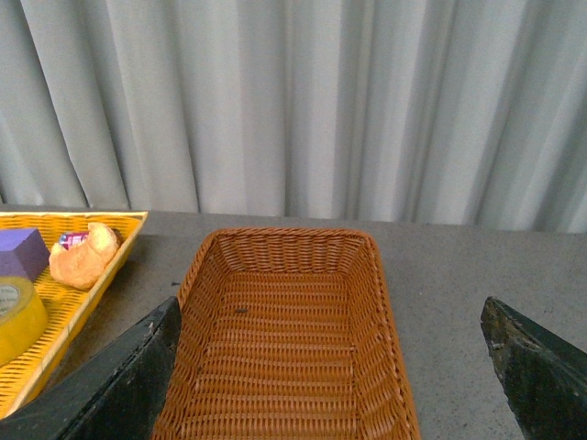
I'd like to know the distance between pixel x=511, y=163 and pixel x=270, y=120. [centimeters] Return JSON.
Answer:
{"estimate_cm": 44.1}
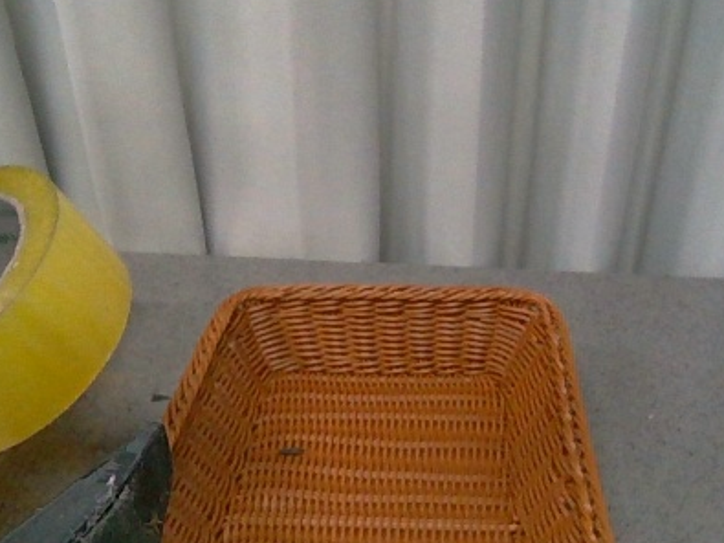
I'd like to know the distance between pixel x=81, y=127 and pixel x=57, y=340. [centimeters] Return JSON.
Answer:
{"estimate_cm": 44.9}
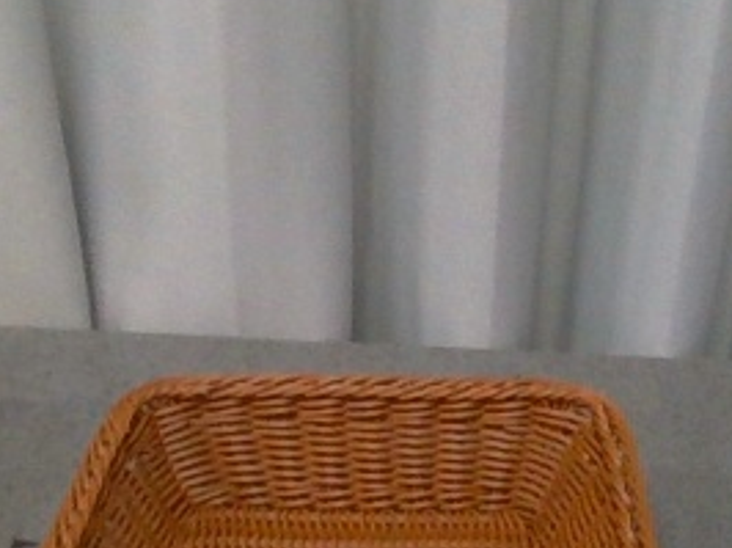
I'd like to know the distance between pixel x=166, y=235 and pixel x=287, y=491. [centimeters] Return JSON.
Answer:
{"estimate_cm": 23.1}
